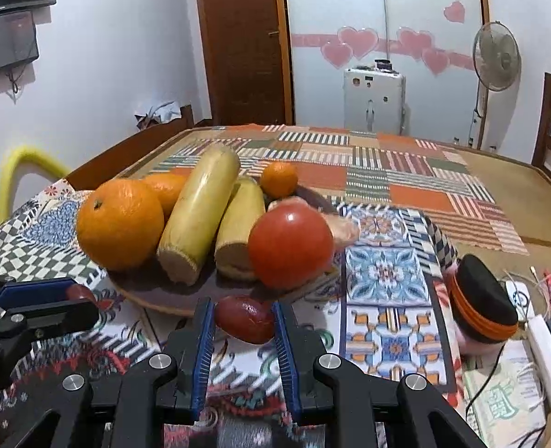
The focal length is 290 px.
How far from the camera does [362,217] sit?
0.280 metres

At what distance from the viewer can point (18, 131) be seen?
0.880 m

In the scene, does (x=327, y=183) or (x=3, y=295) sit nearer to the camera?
(x=3, y=295)

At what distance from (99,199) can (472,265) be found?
44.8cm

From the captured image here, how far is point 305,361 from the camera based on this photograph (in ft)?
0.260

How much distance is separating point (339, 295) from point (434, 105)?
82.42 inches

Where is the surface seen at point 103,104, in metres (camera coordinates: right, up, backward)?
(-1.041, 0.772, -1.442)

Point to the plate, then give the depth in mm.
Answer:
[152,293], 174 mm

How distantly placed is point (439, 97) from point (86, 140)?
233.4 centimetres

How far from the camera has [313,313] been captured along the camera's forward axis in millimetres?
182

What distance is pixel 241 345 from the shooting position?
0.161m

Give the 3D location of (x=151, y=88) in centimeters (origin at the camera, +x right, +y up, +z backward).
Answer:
(-92.8, 106.7, -189.5)

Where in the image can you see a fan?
(497, 56)

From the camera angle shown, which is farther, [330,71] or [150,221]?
[330,71]

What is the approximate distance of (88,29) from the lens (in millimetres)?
1146

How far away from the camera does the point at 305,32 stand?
5.558ft

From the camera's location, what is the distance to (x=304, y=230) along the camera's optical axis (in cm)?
14.8

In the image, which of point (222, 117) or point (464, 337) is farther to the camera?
point (222, 117)

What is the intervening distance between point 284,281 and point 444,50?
2185 mm
